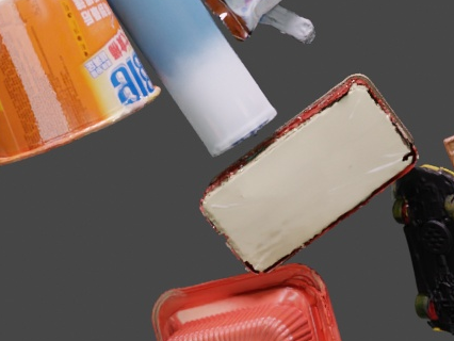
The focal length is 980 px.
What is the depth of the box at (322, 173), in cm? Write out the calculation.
Endpoints: (223, 239), (394, 112)
Physical size ≈ 17.1 cm
Size in the image = √((394 - 223)² + (239 - 112)²) = 213 px
Distance from the camera = focal length × physical size / size in the image = 980 × 17.1 / 213 = 78.7 cm
